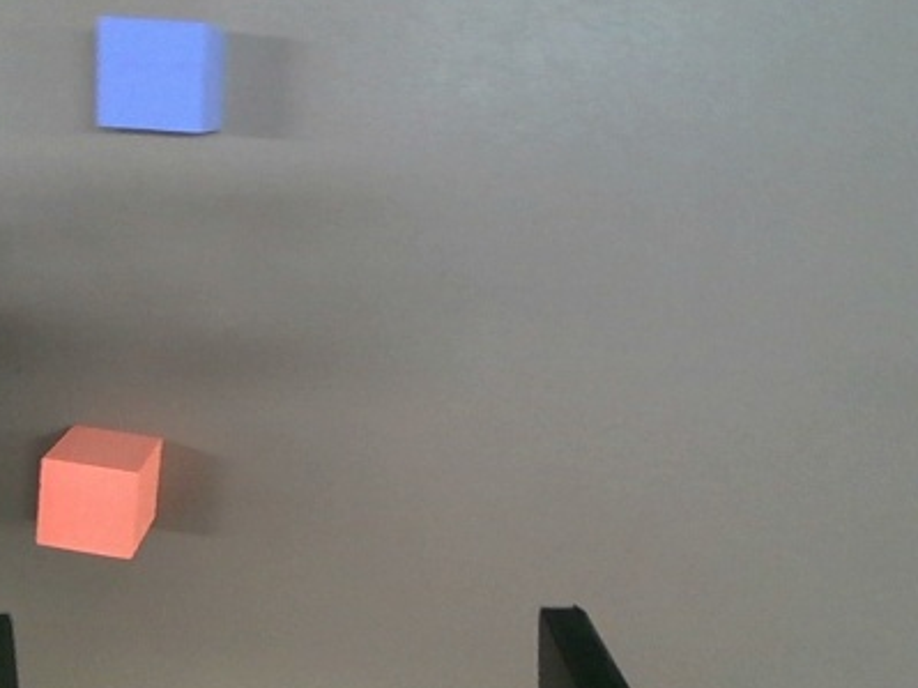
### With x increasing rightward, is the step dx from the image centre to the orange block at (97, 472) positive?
no

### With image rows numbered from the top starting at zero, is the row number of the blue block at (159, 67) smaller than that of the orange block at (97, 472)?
yes

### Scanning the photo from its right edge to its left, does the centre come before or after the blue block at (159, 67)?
before

